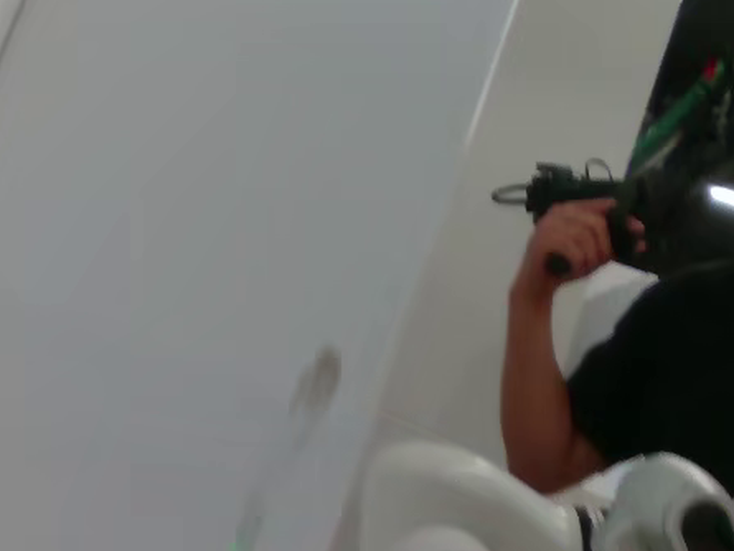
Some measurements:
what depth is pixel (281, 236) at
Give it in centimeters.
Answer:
76.9
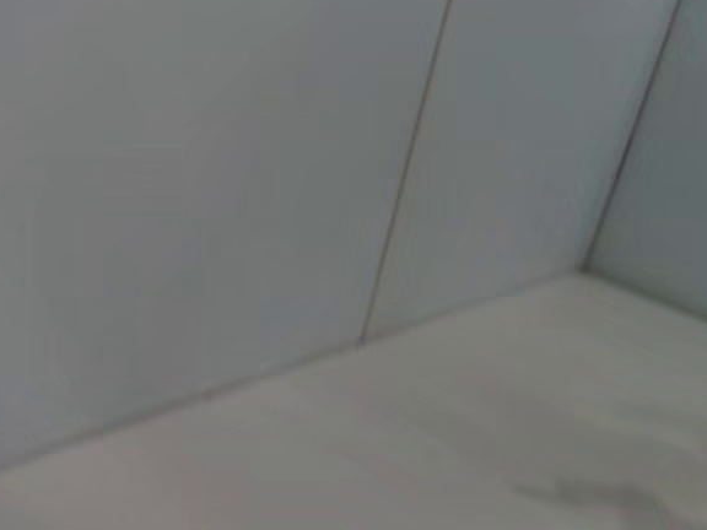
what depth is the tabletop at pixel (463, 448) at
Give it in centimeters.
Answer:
39.9
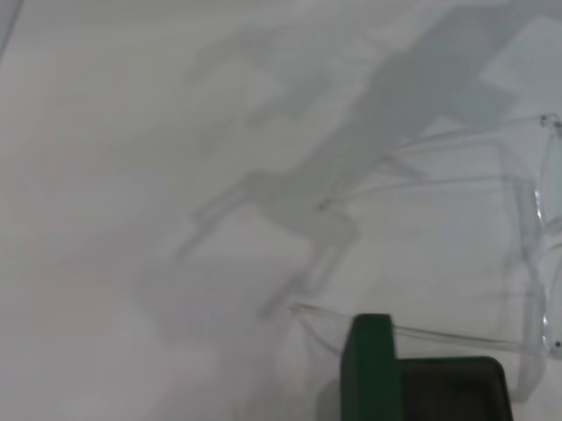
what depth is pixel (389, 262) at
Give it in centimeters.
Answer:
32.3
